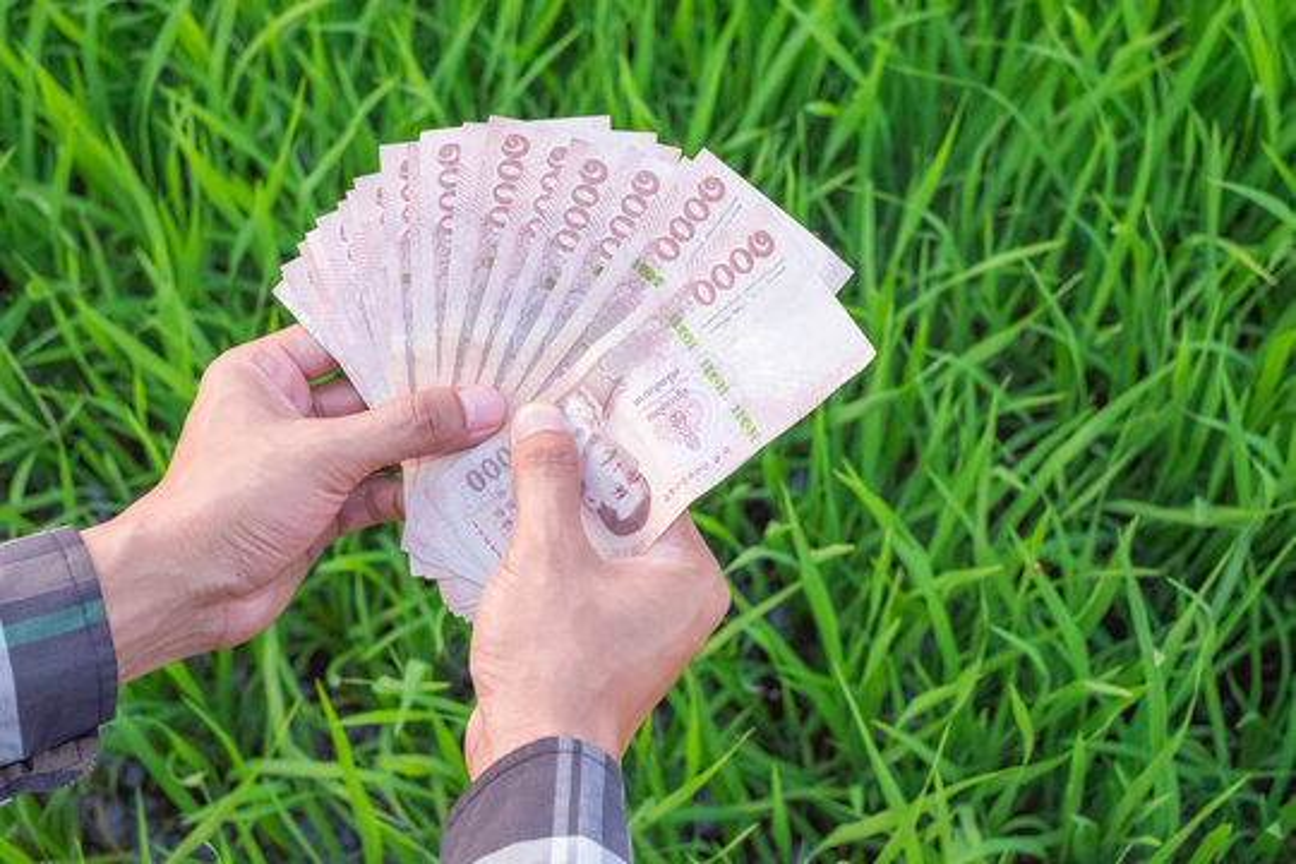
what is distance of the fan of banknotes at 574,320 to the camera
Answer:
Roughly 61 centimetres from the viewpoint.
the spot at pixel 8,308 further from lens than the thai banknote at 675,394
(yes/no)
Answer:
Yes
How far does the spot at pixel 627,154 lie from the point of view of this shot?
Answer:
That's 61 centimetres.
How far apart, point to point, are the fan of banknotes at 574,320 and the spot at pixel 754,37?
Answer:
My estimate is 23 centimetres.
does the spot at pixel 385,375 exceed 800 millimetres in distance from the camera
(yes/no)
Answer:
No
